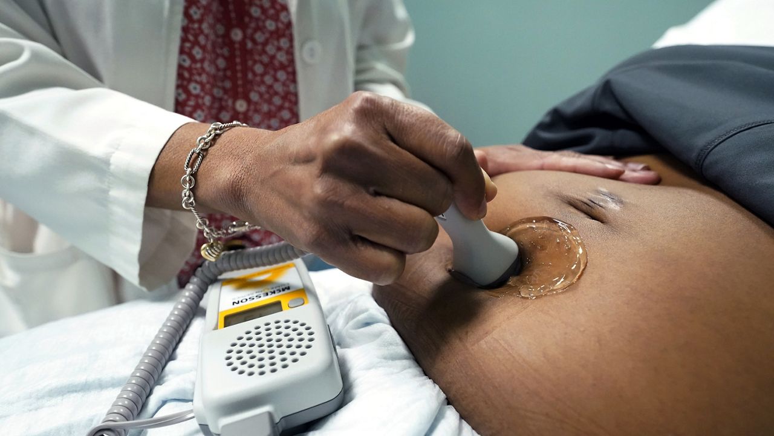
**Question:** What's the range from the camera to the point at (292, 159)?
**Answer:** 28.1 cm

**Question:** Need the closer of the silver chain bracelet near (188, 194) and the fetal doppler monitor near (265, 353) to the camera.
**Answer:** The fetal doppler monitor

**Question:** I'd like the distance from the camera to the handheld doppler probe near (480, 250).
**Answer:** 30.4 cm

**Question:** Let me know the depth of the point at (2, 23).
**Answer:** 38.6 cm

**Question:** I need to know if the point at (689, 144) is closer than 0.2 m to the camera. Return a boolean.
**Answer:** False

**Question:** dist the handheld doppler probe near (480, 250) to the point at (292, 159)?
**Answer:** 11.6 cm

